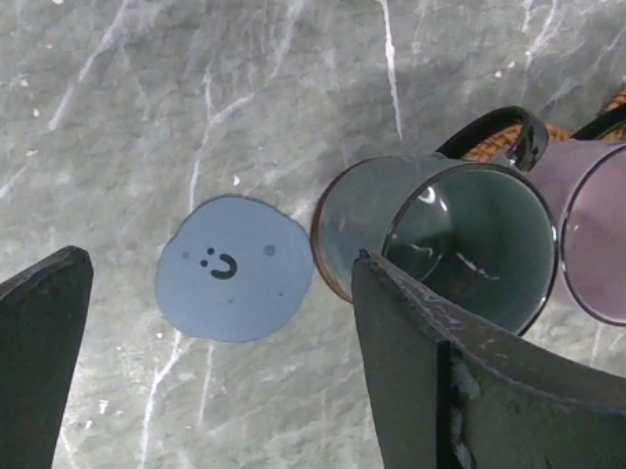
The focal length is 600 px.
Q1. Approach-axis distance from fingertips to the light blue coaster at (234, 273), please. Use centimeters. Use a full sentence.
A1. Depth-wise, along the approach, the light blue coaster at (234, 273) lies in front of the fingers by 9.3 cm.

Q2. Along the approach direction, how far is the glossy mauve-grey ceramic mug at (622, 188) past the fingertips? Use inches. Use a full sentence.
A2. The glossy mauve-grey ceramic mug at (622, 188) lies ahead of the gripper tips, along the gripper axis, by 5.1 in.

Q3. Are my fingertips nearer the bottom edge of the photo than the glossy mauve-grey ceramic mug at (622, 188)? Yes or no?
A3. Yes.

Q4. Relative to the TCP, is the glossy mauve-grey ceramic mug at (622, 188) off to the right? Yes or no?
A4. yes

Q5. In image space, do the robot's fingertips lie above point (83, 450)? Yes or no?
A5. Yes.

